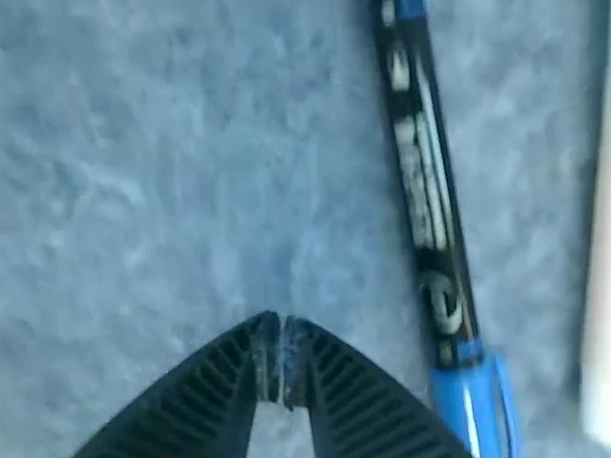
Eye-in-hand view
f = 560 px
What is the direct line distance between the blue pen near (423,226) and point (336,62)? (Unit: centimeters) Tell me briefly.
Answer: ~3.6 cm
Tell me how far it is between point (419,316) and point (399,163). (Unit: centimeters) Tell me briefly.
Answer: I'd say 3.4 cm.
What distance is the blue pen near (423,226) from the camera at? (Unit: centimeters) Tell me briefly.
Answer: 10.9 cm from the camera.
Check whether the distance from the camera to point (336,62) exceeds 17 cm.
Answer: nope
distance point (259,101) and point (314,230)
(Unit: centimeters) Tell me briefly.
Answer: Roughly 2.8 cm in a straight line.
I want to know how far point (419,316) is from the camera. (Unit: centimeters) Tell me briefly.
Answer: The depth is 11.8 cm.
